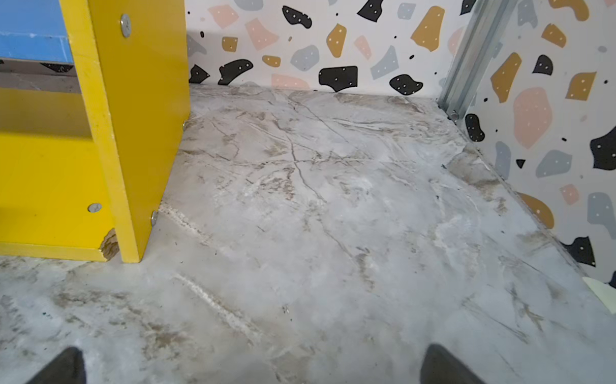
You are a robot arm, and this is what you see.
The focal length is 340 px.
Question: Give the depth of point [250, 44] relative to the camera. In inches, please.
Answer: The camera is 17.6in from point [250, 44].

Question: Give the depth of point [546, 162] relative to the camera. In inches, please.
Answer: The camera is 16.1in from point [546, 162].

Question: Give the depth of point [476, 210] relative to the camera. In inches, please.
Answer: The camera is 13.0in from point [476, 210].

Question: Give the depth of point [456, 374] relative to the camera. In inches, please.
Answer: The camera is 3.5in from point [456, 374].

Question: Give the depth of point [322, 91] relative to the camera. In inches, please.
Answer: The camera is 19.8in from point [322, 91].

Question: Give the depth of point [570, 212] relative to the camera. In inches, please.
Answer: The camera is 15.1in from point [570, 212].

